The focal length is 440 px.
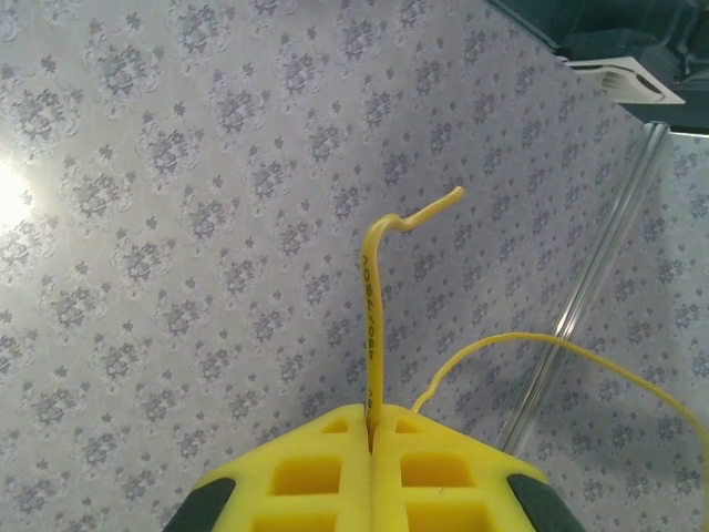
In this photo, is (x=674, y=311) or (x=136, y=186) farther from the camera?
(x=674, y=311)

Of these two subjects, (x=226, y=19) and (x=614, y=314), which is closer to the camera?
(x=226, y=19)

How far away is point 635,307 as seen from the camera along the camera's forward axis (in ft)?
2.776

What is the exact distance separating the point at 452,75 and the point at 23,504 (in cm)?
78.7

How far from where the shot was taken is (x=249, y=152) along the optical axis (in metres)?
0.514

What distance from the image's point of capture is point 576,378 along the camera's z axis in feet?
3.023

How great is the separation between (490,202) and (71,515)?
0.759 meters

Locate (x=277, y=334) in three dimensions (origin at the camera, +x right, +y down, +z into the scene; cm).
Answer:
(-11.8, 9.6, 62.1)

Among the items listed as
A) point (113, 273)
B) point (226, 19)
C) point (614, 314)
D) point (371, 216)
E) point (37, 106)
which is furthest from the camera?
point (614, 314)

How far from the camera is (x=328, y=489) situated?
73mm

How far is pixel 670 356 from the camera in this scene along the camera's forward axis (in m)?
0.785

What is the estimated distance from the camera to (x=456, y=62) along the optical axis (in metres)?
0.606

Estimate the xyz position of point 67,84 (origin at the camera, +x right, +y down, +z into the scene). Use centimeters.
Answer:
(-27.9, -17.3, 41.0)

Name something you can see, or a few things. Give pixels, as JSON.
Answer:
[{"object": "yellow cable", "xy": [376, 300]}]

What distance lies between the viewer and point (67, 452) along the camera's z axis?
0.534 m

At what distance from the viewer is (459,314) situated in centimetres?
79.1

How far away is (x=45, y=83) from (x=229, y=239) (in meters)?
0.235

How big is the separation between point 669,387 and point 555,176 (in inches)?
17.10
